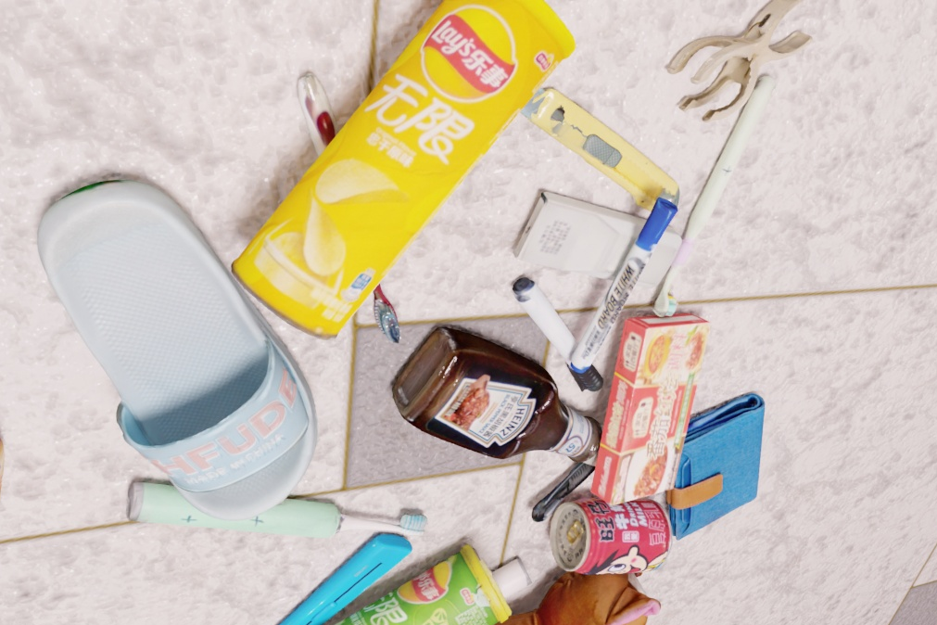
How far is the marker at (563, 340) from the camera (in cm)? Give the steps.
Edges: (517, 277), (598, 391)
Real span across the line of sight ≈ 10.4 cm
Apparent span = √((598 - 517)² + (391 - 277)²) = 140 px
Focal length ≈ 850 px
Depth = focal length × real span / apparent span = 850 × 10.4 / 140 = 63.1 cm
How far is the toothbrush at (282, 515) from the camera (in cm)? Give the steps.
Edges: (128, 500), (423, 531)
Real span across the line of sight ≈ 21.7 cm
Apparent span = √((423 - 128)² + (531 - 500)²) = 297 px
Depth = focal length × real span / apparent span = 850 × 21.7 / 297 = 62.1 cm
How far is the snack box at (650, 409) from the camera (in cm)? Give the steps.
Edges: (667, 317), (629, 501)
Real span across the line of sight ≈ 15.1 cm
Apparent span = √((667 - 629)² + (501 - 317)²) = 188 px
Depth = focal length × real span / apparent span = 850 × 15.1 / 188 = 68.3 cm
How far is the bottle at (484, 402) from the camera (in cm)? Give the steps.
Edges: (404, 363), (597, 449)
Real span across the line of sight ≈ 16.1 cm
Apparent span = √((597 - 404)² + (449 - 363)²) = 211 px
Depth = focal length × real span / apparent span = 850 × 16.1 / 211 = 64.9 cm
